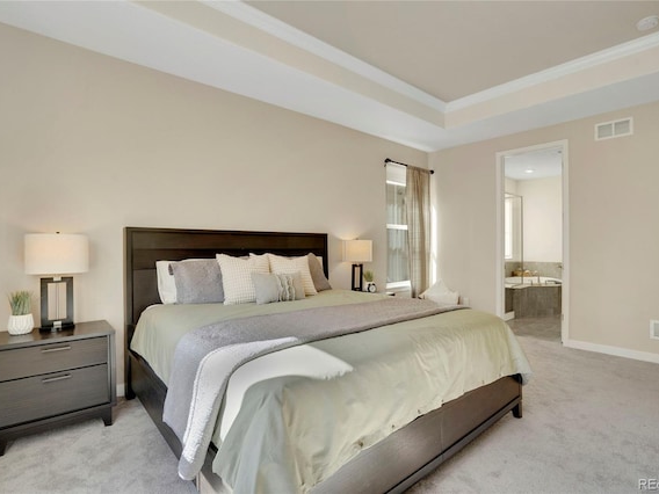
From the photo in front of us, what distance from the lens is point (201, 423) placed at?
1.47 meters

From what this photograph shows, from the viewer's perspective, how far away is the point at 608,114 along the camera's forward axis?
3946 millimetres

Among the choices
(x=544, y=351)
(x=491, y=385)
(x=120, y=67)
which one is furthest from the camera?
(x=544, y=351)

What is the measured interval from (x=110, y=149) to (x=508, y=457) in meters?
3.47

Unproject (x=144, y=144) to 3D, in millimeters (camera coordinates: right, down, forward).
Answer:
(-1538, -856, 3102)

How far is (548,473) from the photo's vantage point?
1834 mm

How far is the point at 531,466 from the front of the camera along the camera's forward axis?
1.90m

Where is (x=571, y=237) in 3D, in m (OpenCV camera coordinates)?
(2.88, -0.12, 4.25)

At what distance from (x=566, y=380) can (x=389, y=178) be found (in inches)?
127

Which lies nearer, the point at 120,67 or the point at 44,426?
the point at 44,426

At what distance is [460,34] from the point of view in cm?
304

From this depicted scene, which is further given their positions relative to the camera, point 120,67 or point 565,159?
point 565,159

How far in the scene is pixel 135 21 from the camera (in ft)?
8.12

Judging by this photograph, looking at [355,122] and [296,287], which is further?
[355,122]

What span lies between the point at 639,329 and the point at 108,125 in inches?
213

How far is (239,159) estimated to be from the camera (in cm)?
365

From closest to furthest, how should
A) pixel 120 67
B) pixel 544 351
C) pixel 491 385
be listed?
pixel 491 385, pixel 120 67, pixel 544 351

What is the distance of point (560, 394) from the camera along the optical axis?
109 inches

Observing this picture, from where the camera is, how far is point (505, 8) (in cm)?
270

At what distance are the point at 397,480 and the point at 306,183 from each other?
3.19 meters

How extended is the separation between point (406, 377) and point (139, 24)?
9.13 feet

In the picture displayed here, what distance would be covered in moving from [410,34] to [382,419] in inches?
117

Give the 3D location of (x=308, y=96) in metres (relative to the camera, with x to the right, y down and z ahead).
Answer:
(-0.21, -1.49, 3.64)
